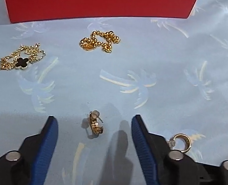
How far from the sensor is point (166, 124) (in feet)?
0.497

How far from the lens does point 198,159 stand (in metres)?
0.139

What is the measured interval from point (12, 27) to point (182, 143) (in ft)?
0.668

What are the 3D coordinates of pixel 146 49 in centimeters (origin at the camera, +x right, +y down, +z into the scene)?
(3.5, -4.5, 19.6)

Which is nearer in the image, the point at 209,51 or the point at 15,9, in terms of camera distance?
the point at 15,9

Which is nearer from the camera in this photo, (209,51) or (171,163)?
(171,163)

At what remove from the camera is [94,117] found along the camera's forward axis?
13.4cm

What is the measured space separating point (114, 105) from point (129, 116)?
15mm

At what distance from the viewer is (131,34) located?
8.03 inches

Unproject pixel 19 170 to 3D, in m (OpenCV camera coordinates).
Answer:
(-0.040, 0.035, 0.071)

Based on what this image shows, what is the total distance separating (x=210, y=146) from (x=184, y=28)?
159 mm

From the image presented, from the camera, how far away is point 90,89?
0.156 m

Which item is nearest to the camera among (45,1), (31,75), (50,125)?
(50,125)

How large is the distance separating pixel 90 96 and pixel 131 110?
0.035 meters

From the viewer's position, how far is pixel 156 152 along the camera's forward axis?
0.086m

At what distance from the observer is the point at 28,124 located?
129 millimetres

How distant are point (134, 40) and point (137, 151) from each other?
0.423 ft

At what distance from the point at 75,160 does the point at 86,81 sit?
0.067 m

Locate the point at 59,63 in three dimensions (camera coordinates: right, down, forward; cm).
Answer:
(-4.9, -2.5, 16.4)

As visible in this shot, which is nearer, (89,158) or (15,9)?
(89,158)

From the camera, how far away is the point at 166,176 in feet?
0.243

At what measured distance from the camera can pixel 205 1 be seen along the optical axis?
305 mm

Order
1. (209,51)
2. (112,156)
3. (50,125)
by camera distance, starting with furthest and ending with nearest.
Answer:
(209,51) > (112,156) > (50,125)
